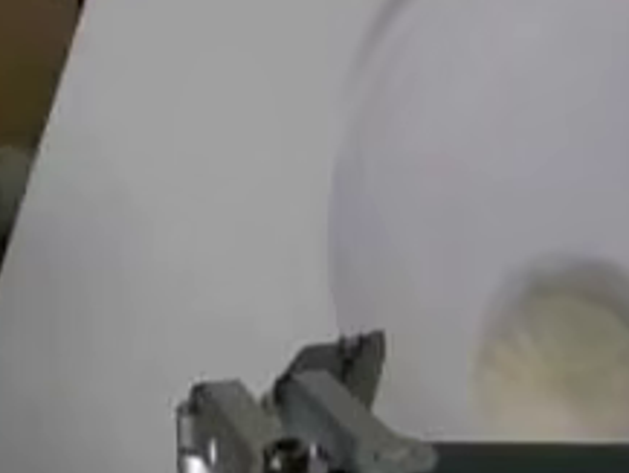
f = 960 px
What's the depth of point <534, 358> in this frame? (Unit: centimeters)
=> Approximately 43.3 cm.
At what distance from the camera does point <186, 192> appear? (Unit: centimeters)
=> Its depth is about 47.6 cm.
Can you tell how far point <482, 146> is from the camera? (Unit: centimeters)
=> Estimated at 42.6 cm.
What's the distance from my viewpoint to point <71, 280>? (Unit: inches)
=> Estimated at 19.6 in.
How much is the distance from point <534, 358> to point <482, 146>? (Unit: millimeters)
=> I get 99 mm.
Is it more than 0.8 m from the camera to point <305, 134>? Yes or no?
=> no
